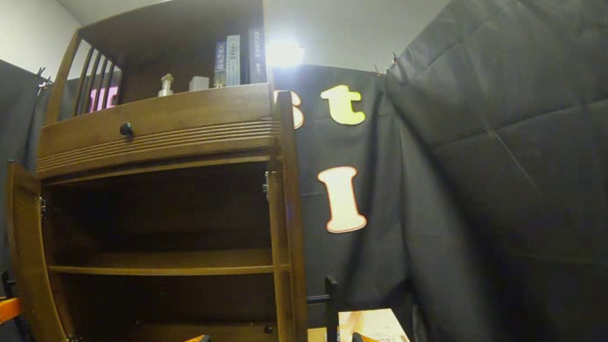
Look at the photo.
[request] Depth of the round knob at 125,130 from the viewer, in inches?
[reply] Approximately 18.2 in.
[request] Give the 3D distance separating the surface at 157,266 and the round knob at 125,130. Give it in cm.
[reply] Approximately 30.5 cm.
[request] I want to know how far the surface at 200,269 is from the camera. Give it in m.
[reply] Approximately 0.449 m.
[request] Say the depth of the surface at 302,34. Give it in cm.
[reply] Approximately 151.3 cm.
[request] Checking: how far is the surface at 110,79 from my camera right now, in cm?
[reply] Approximately 80.5 cm.
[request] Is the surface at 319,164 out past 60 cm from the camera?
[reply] Yes.
